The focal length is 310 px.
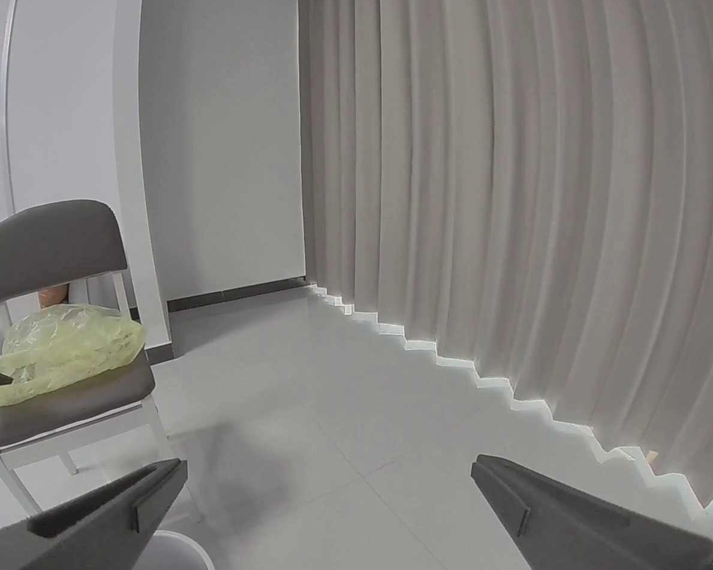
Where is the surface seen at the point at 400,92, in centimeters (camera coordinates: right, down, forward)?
(23.0, -94.4, 140.5)

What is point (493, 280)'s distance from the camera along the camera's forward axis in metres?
1.18

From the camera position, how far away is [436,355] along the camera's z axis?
1500 millimetres

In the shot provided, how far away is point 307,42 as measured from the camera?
1.94 meters

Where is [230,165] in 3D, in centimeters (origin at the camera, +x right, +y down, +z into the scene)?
(-86.0, -84.4, 200.3)

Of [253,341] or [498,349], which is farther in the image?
[253,341]

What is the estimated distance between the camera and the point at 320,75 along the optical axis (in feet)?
6.20

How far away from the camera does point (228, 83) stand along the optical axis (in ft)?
6.07

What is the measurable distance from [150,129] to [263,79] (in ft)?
2.88

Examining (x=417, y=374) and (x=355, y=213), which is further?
(x=355, y=213)

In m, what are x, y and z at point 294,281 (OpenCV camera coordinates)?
(-0.506, -0.032, 2.509)

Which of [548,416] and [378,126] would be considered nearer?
[548,416]

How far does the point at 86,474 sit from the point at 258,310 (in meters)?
1.47

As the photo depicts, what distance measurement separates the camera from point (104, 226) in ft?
2.12

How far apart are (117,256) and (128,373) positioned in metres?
0.35

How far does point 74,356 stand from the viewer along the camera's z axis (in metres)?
0.43

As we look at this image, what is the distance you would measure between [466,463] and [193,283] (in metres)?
1.99

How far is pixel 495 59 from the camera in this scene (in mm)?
992

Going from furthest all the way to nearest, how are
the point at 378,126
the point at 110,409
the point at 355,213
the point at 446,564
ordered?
the point at 355,213 → the point at 378,126 → the point at 446,564 → the point at 110,409

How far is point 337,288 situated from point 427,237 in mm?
889

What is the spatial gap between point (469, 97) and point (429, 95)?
0.22 metres

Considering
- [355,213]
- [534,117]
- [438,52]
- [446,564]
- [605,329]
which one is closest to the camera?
[446,564]

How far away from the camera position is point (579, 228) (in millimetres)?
896
